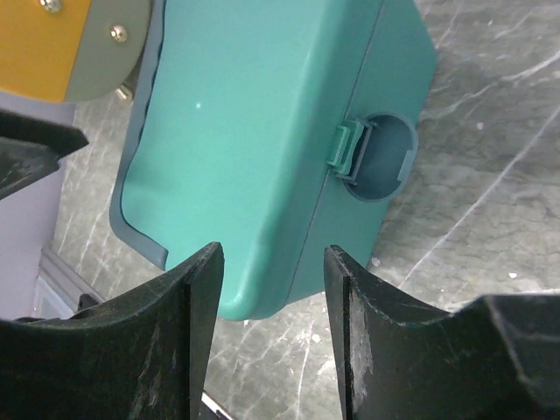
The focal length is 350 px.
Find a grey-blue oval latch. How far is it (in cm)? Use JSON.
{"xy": [374, 150], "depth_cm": 18.5}
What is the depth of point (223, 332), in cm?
39.1
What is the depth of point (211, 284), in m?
0.13
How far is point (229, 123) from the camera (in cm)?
18.0
